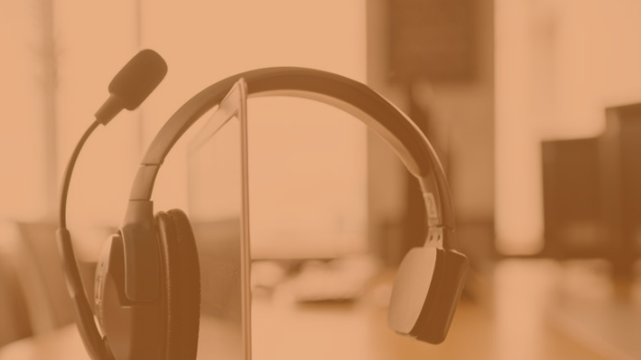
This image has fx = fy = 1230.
Operator: Tell me how far into the scene the headset headband sits, measured from the camera.
A) 124.9cm
B) 59.6cm
Robot: B
Operator: Tell me the distance from the viewpoint to the headset at (x=169, y=250).
A) 116.3cm
B) 56.9cm
Robot: B
Operator: Find the distance between the foam microphone cover and the camera.
A) 31.5cm
B) 62.4cm
Robot: B
Operator: How far is the headset at (x=169, y=250) away from the ear cushion at (x=178, y=297)?
A) 4.2cm
B) 1.2cm
C) 2.2cm
D) 7.8cm
Robot: C
